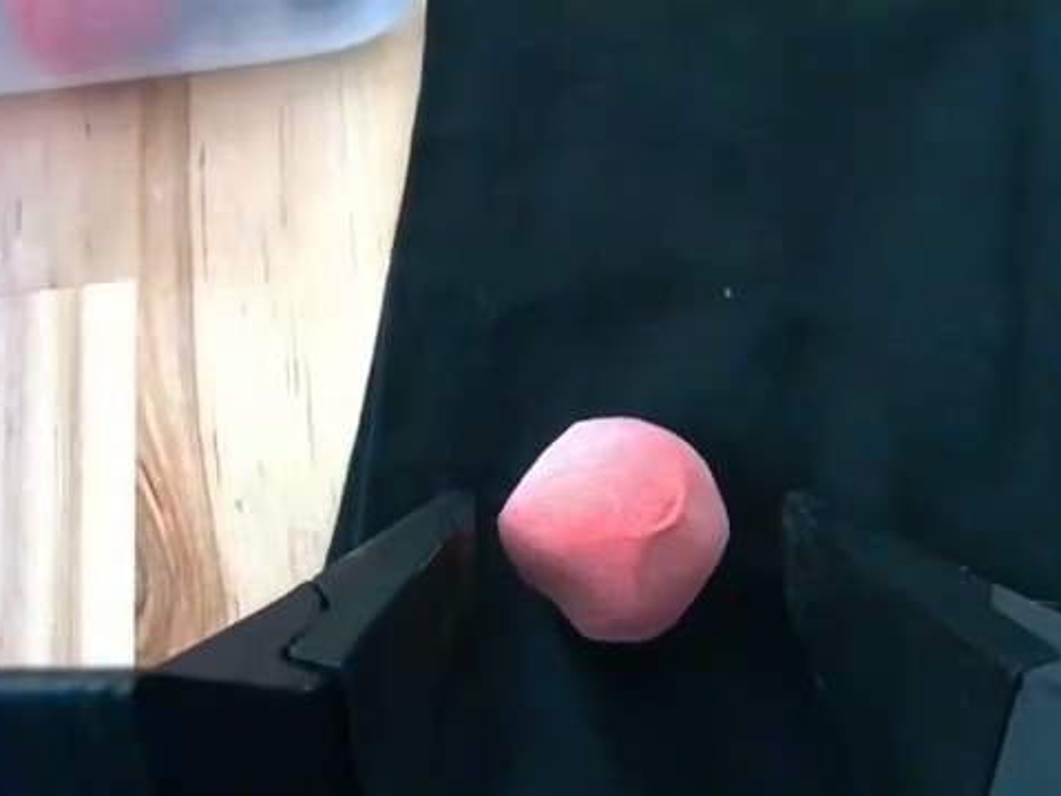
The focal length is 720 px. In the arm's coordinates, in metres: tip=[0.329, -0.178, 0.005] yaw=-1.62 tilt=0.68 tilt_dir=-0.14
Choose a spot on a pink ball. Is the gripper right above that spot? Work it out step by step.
Pink ball: pixel (611, 522)
Spot straight below the gripper: (640, 529)
Gap right in the image ≈ -0.006 m
Gap up in the image ≈ -0.001 m
Image right, in the arm's axes = (cos(yaw), sin(yaw)) = (cos(-1.62), sin(-1.62)) = (-0.049, -0.999)
Image up, in the arm's axes = (-sin(yaw), cos(yaw)) = (0.999, -0.049)
Move = gap right × image right + gap up × image up = -0.006 × (-0.049, -0.999) + (-0.001) × (0.999, -0.049) = (-0.001, 0.006) m
New position = tip + move = (0.329, -0.178) + (-0.001, 0.006) = (0.328, -0.172) m
Distance to move = √((-0.001)² + 0.006²) = 0.006 m
Lined up (within 0.02 m)? 0.006 < 0.02, so yes
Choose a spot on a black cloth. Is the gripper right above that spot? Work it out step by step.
Black cloth: pixel (779, 224)
Spot straight below the gripper: (640, 529)
Gap right in the image ≈ 0.031 m
Gap up in the image ≈ 0.061 m
Image right, in the arm's axes = (cos(yaw), sin(yaw)) = (cos(-1.62), sin(-1.62)) = (-0.049, -0.999)
Image up, in the arm's axes = (-sin(yaw), cos(yaw)) = (0.999, -0.049)
Move = gap right × image right + gap up × image up = 0.031 × (-0.049, -0.999) + 0.061 × (0.999, -0.049) = (0.059, -0.034) m
New position = tip + move = (0.329, -0.178) + (0.059, -0.034) = (0.388, -0.212) m
Distance to move = √(0.059² + (-0.034)²) = 0.068 m
Lined up (within 0.02 m)? 0.068 ≥ 0.02, so no
